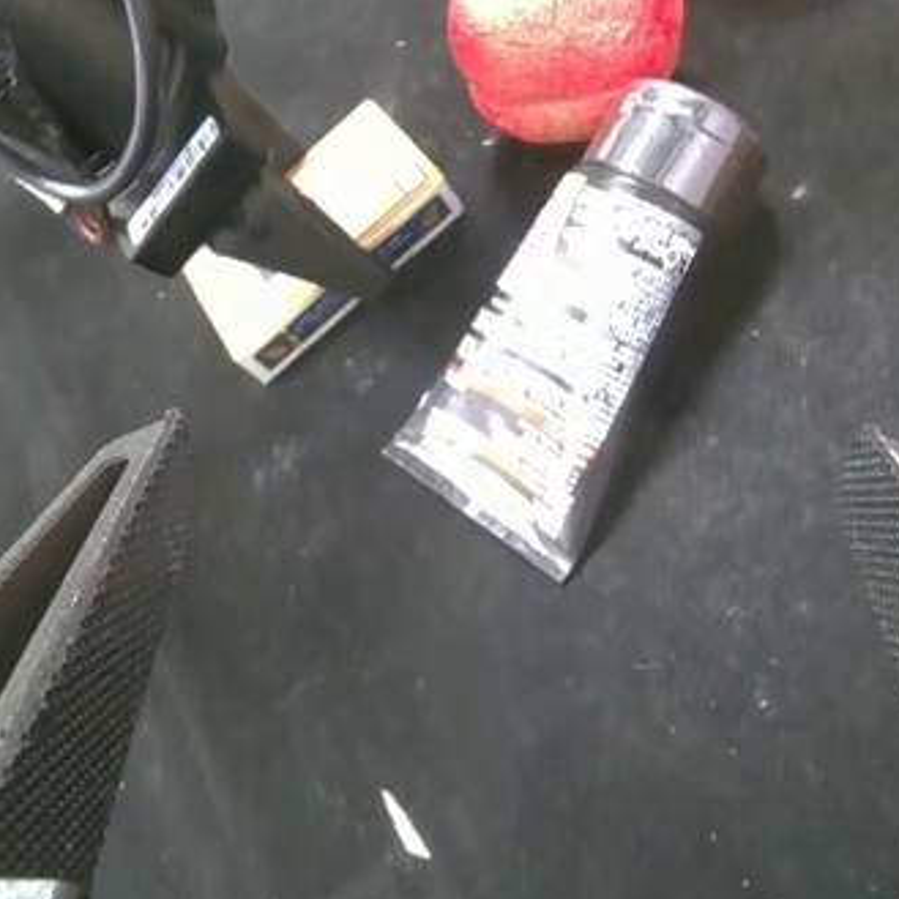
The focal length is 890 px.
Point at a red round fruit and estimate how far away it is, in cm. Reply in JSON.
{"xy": [569, 58], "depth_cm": 25.8}
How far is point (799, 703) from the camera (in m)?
0.207
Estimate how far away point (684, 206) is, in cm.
22.8
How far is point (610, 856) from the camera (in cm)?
21.4
